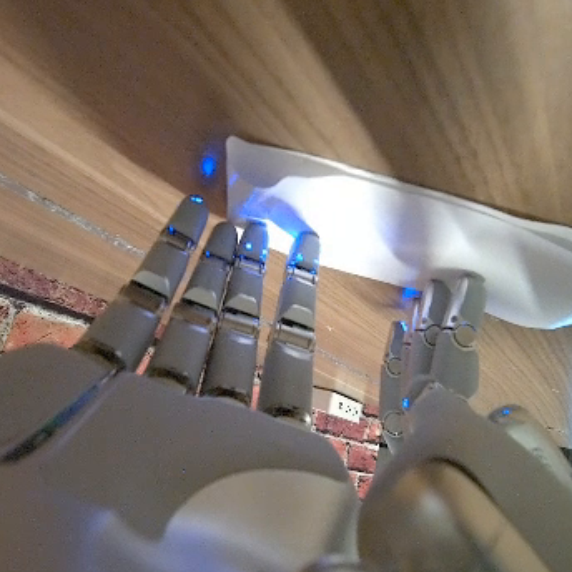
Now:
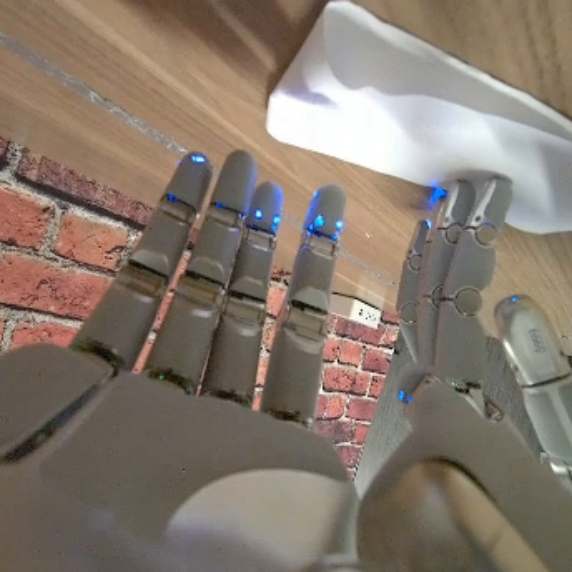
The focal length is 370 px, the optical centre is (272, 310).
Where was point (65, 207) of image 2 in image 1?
[20, 306]
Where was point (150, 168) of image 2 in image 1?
[105, 266]
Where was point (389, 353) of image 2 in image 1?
[375, 448]
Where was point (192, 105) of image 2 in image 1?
[127, 202]
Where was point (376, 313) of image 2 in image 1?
[357, 406]
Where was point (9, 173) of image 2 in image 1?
out of view
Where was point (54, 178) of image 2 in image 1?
[10, 278]
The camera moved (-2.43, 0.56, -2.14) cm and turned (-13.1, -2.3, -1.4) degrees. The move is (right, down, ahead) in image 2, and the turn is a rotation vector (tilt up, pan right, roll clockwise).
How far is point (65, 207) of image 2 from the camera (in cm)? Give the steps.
Match in image 1: (20, 306)
Lens distortion: small, but non-square pixels can throw off triangulation
Depth by eye ≈ 47.4 cm
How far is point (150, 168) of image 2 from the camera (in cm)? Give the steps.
Match in image 1: (105, 266)
Lens distortion: small, but non-square pixels can throw off triangulation
Depth by eye ≈ 35.4 cm
